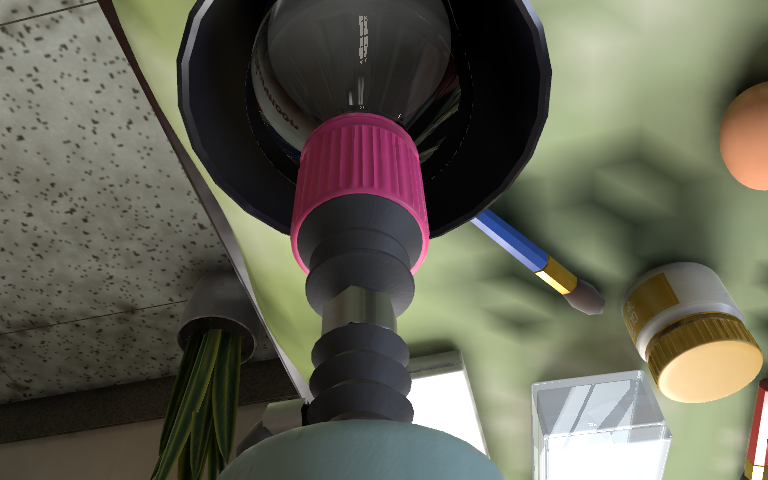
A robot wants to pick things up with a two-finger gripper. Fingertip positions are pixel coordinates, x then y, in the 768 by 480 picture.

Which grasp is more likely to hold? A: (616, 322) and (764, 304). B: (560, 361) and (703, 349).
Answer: A

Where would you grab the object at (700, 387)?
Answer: [[619, 356], [758, 300]]

